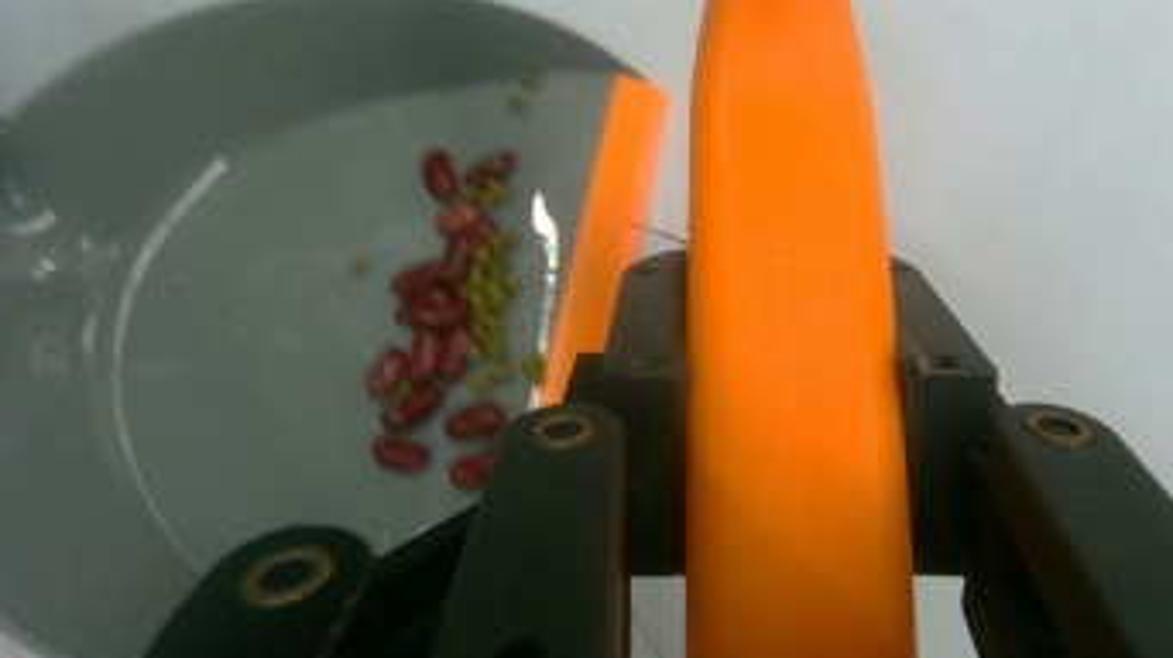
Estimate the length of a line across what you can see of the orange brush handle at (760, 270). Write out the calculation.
Real span ≈ 2.2 cm
Endpoints: (691, 270), (886, 270)
Span in the image = 886 − 691 = 195 px
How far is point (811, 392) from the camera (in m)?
0.078
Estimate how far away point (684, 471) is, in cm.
7.9
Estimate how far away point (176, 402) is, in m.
0.189
